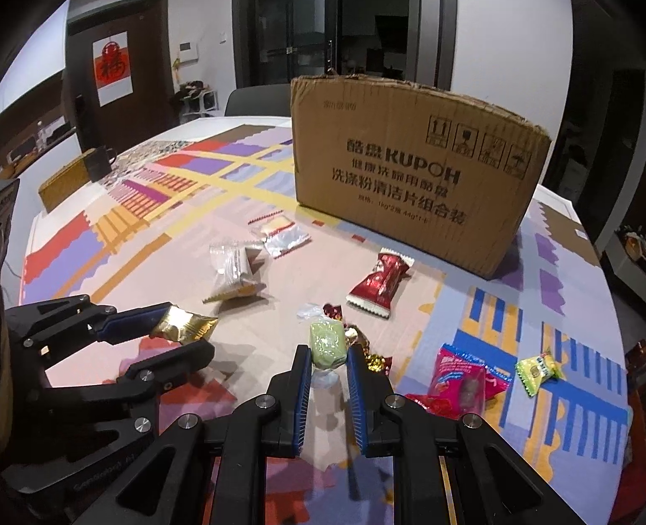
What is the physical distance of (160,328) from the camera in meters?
0.132

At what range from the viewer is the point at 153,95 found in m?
1.475

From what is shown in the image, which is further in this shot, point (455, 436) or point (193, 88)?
point (193, 88)

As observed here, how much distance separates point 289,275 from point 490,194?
179mm

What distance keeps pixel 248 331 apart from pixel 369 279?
98 mm

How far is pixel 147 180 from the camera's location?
0.426 m

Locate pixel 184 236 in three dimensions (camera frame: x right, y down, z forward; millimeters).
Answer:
(-161, -33, 269)

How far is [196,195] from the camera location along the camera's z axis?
1.132ft

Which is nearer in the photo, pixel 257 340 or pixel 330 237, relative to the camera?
pixel 257 340

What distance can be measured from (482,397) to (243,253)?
195 mm

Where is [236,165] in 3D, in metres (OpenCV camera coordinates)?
(-0.154, -0.174, 0.421)

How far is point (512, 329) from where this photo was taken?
0.564 ft

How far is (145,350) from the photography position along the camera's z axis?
6.44 inches

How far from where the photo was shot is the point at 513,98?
30.54 inches

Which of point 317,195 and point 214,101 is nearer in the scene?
point 317,195

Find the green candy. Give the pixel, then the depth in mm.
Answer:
[327,344], 117 mm

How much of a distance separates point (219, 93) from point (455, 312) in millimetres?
2368

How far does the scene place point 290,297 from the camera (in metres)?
0.203

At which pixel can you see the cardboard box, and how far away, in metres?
(413, 170), 0.194 metres
